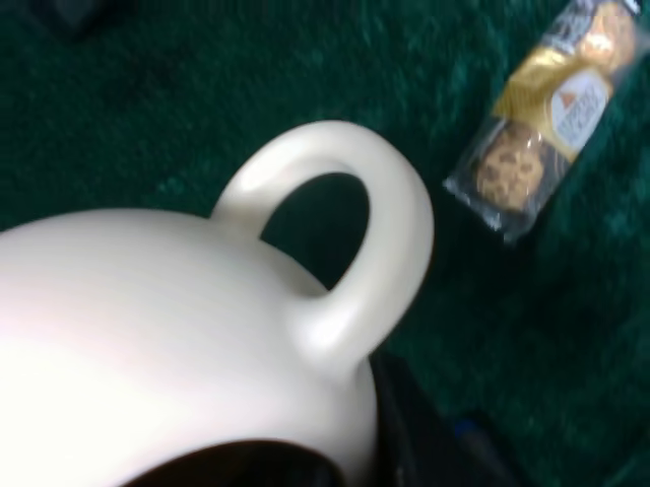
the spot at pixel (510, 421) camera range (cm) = 29
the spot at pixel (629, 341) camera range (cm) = 30
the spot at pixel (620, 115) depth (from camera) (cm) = 30
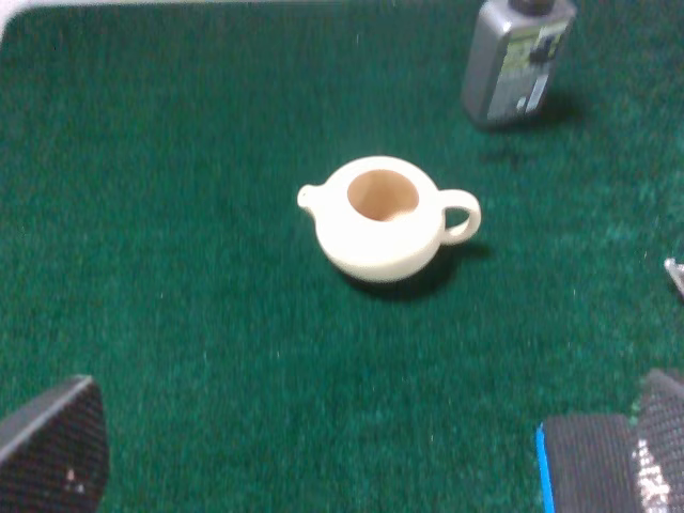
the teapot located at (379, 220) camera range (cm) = 44
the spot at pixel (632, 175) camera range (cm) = 49
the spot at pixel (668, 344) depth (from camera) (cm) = 41
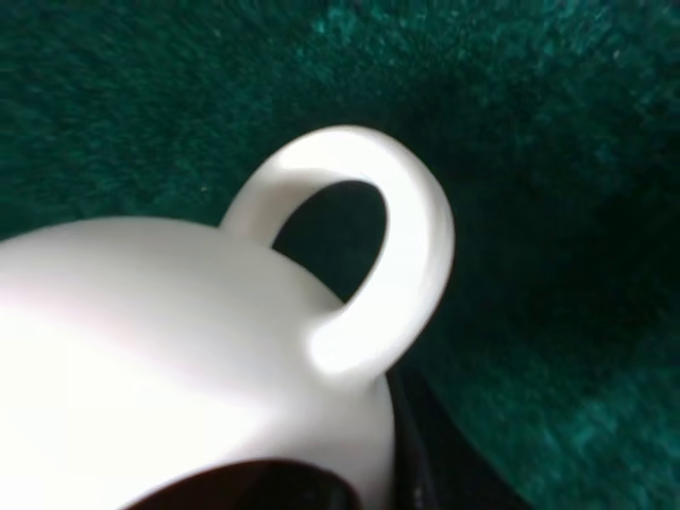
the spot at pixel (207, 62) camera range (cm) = 17
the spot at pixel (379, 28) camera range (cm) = 16
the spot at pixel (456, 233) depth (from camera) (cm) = 17
